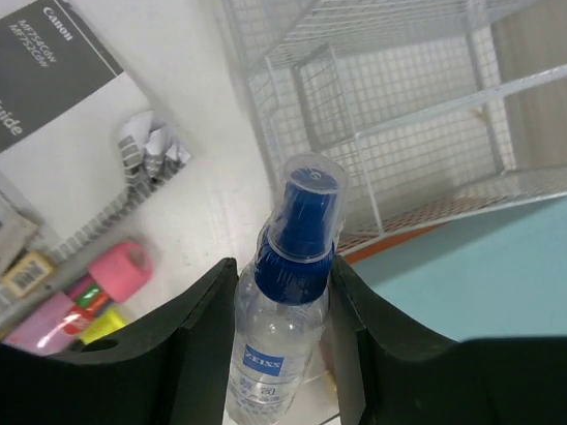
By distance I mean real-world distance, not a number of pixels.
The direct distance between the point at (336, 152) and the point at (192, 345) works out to 37.5 cm.
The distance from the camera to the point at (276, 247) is 11.5 cm.
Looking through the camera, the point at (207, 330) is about 9.7 cm away.
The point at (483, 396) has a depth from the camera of 3.2 cm.
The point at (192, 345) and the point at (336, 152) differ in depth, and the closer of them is the point at (192, 345).
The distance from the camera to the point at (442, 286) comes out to 30.4 cm.
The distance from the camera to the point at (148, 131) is 33.0 cm.
